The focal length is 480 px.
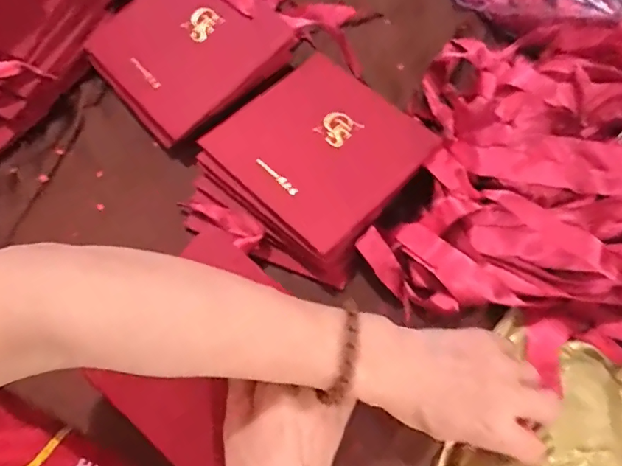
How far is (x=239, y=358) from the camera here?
0.27 m

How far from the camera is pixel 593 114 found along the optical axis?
0.36 meters

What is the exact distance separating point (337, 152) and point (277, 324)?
0.17 m

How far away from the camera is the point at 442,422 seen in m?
0.28

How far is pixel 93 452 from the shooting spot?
0.42m

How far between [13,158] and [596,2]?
51.6 cm

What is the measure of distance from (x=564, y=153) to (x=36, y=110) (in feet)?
1.42

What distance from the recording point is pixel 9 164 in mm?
422

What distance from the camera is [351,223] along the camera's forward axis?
35.8 centimetres

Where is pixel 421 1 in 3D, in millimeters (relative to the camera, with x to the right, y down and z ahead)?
(117, -246, 514)

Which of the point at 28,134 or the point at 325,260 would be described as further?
the point at 28,134

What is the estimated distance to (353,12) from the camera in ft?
1.58

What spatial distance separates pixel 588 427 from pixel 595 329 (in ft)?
0.23

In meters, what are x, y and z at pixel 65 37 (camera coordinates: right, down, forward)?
(-0.221, -0.175, 0.435)

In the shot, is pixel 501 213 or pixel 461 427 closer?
pixel 461 427

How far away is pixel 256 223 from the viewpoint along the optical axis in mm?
378

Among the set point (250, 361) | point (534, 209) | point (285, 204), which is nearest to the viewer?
point (250, 361)

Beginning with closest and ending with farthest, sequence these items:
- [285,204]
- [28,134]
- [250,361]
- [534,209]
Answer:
1. [250,361]
2. [534,209]
3. [285,204]
4. [28,134]

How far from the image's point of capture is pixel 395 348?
0.947 ft

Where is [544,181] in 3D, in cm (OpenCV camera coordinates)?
(16.5, -3.7, 34.1)

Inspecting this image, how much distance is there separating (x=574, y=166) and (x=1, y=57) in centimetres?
46.7

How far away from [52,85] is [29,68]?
2.6cm

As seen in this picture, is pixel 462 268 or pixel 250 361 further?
pixel 462 268
